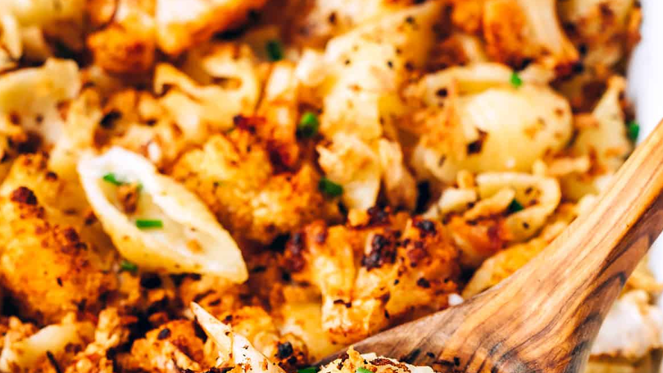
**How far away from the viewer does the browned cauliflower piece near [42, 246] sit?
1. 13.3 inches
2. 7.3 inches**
1

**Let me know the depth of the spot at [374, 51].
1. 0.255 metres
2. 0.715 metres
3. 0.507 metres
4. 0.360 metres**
4

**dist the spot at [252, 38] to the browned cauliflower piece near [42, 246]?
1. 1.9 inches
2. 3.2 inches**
2

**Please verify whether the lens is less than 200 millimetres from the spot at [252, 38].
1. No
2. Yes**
1

